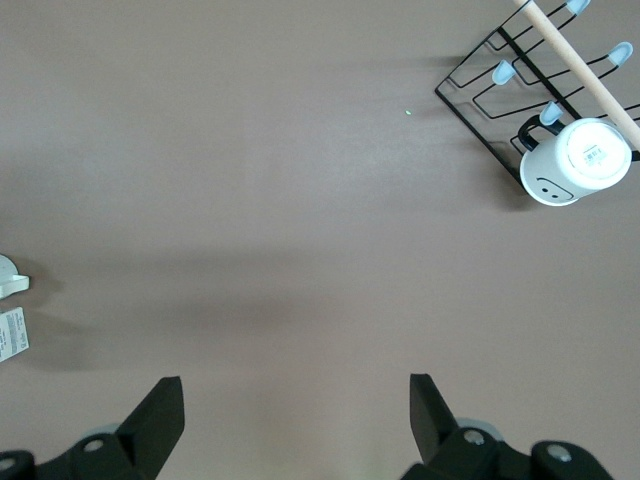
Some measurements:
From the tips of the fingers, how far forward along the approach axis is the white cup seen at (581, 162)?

29.2 centimeters.

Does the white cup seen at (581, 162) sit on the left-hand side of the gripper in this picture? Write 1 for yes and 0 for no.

0

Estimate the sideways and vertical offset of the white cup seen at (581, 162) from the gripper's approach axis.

Right by 31.3 centimeters, up by 11.8 centimeters.

